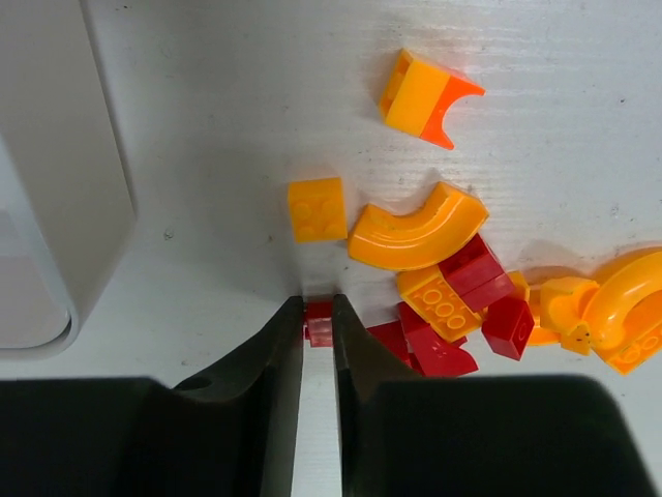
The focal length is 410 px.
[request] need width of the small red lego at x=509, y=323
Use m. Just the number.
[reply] 0.017
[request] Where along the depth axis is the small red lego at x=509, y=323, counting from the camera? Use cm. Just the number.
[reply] 13.7
